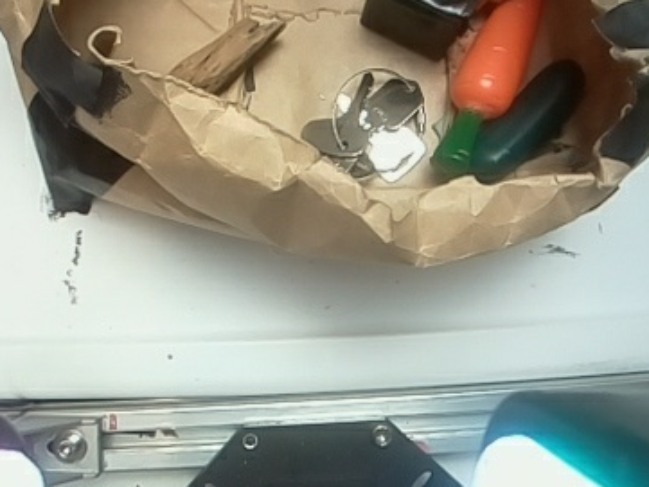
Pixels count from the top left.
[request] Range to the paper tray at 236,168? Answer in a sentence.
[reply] The paper tray at 236,168 has a depth from the camera of 7.2 inches.
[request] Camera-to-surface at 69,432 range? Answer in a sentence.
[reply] In camera coordinates, the surface at 69,432 has a depth of 10.7 inches.
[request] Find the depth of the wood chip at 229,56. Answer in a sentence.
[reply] The z-distance from the camera to the wood chip at 229,56 is 10.8 inches.
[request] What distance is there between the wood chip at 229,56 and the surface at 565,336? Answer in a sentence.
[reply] In the real scene, the wood chip at 229,56 and the surface at 565,336 are separated by 8.4 inches, point to point.
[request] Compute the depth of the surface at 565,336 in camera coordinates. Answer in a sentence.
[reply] The distance from the camera to the surface at 565,336 is 12.1 inches.
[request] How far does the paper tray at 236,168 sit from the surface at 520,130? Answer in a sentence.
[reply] In the real scene, the surface at 520,130 and the paper tray at 236,168 are separated by 6.3 inches, point to point.
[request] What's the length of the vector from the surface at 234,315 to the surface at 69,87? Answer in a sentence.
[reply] A straight line from the surface at 234,315 to the surface at 69,87 would be 5.6 inches long.
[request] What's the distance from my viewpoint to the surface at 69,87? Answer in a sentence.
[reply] Relative to the camera, the surface at 69,87 sits at a depth of 7.2 inches.
